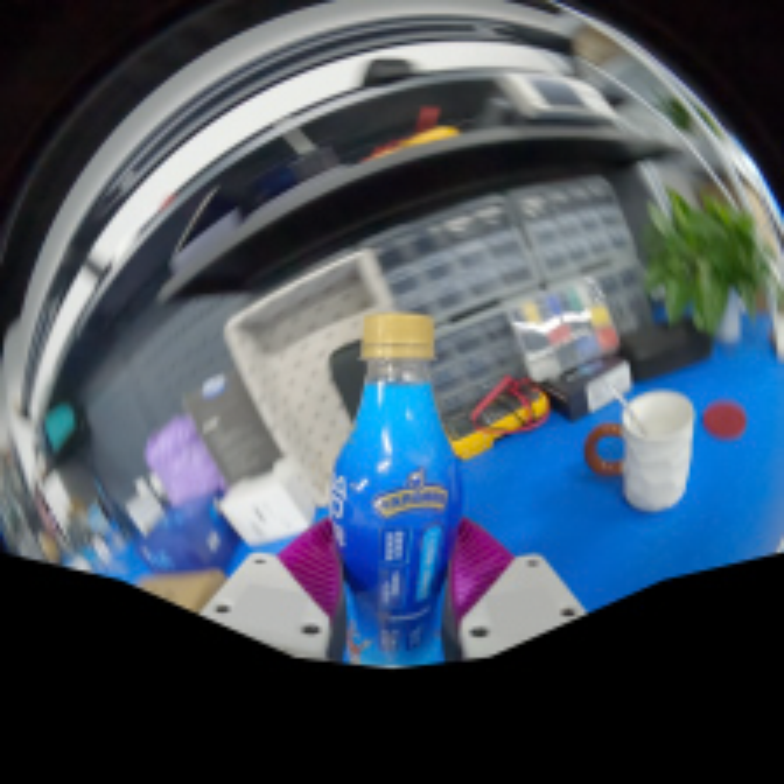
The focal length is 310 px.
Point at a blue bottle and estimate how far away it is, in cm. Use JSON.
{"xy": [397, 509], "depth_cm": 9.5}
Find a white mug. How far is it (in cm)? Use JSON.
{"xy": [642, 474], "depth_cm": 19.6}
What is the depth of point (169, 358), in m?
0.698
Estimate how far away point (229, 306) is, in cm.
66.0
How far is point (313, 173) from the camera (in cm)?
47.5
